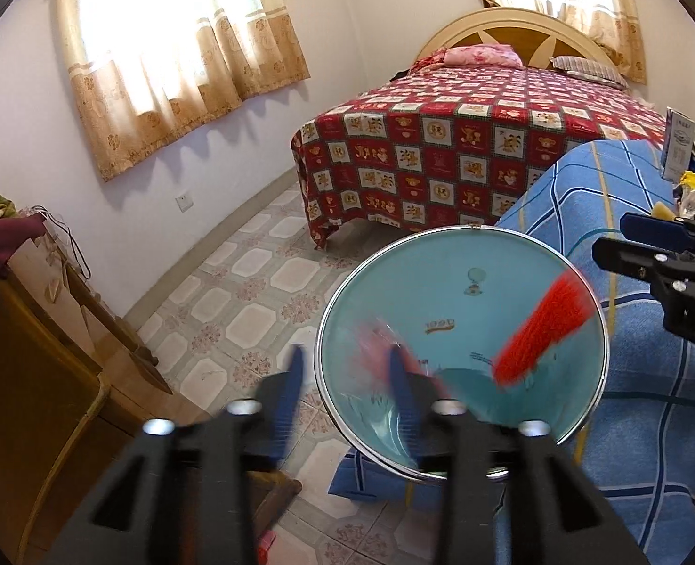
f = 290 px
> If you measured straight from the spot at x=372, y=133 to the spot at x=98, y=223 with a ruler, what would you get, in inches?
49
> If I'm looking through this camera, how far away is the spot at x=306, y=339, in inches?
39
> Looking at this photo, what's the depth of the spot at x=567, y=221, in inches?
10
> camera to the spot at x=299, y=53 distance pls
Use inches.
60
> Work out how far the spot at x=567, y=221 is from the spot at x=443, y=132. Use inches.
21
